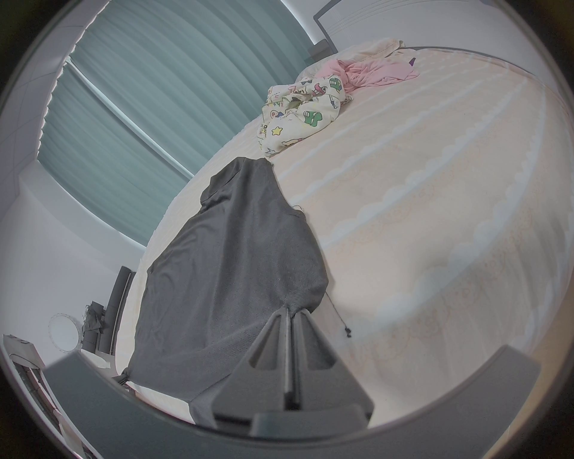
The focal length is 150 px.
What's the camera's distance to the point at column 256, row 220?
A: 0.201 metres B: 0.360 metres C: 0.113 metres D: 0.644 metres

A

I'm wondering how far the point at column 175, row 305 is from the point at column 159, row 157.
A: 1.814 metres B: 2.949 metres

A

0.2 metres — is the point at column 393, row 161 closer than that to the camera?
A: Yes B: No

A

Is the point at column 175, row 305 nearer the camera than the point at column 400, row 333 is?
A: Yes B: No

B

Depth estimate for the point at column 159, row 157, please.
A: 2.506 metres B: 0.648 metres C: 4.928 metres D: 1.275 metres

D

